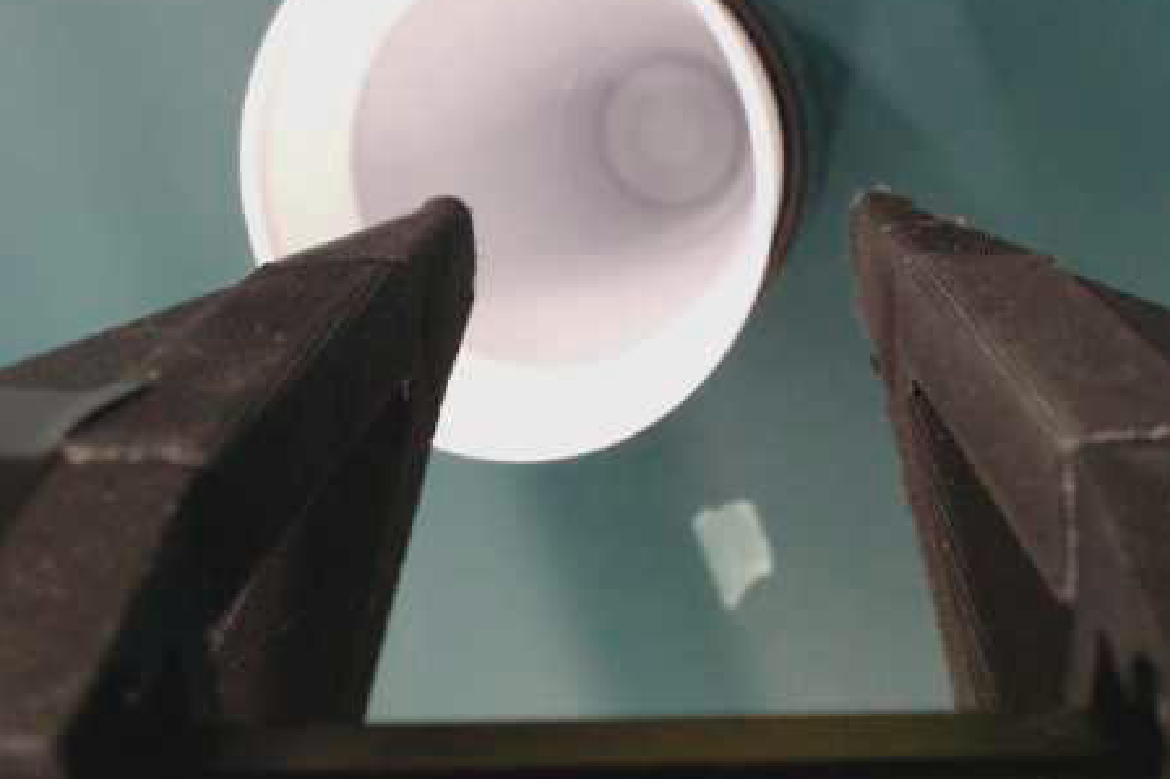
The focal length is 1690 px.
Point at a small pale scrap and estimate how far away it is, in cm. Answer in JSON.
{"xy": [730, 530], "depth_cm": 32.6}
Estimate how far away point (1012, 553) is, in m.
0.12
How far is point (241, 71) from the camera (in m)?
0.33
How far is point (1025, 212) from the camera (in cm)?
31.2
